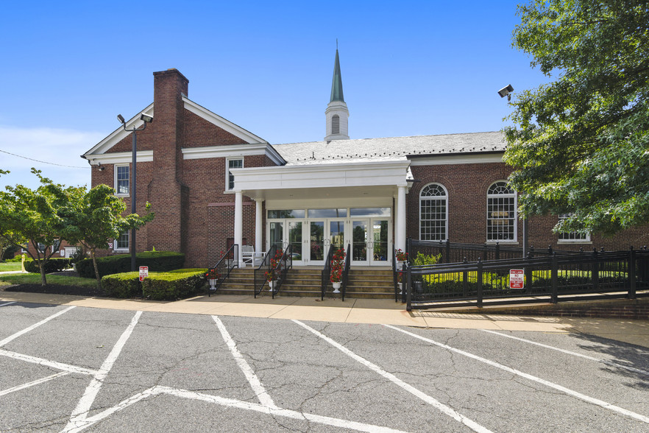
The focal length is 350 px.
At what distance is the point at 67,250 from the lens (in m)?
20.1

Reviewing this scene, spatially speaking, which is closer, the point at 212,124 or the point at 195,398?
the point at 195,398

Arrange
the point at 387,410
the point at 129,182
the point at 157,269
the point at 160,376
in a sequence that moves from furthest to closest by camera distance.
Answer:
the point at 129,182
the point at 157,269
the point at 160,376
the point at 387,410

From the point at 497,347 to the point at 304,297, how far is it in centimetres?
655

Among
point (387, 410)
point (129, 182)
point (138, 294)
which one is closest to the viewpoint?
point (387, 410)

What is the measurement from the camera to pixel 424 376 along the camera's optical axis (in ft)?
15.9

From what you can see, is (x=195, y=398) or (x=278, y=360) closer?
(x=195, y=398)

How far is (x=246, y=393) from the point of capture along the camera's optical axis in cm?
423

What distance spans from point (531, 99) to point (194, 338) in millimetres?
10143

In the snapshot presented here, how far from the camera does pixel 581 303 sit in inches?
337

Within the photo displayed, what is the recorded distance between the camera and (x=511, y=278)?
29.6ft

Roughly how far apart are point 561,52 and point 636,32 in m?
1.38

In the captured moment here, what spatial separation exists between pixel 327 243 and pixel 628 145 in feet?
36.9

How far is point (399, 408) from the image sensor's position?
3.88m

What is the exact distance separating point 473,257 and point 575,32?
9.21m

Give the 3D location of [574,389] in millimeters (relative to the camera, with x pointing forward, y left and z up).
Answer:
(4422, -3144, -2181)

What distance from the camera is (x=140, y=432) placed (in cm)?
334

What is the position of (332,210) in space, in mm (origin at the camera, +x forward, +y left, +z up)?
(15945, -351, 284)

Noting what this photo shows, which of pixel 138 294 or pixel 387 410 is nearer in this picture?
pixel 387 410

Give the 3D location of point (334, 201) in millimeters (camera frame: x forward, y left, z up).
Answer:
(15844, -448, 680)

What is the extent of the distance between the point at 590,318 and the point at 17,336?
12383 mm

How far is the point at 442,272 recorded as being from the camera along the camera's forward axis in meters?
9.18

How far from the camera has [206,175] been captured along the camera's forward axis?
1750 cm
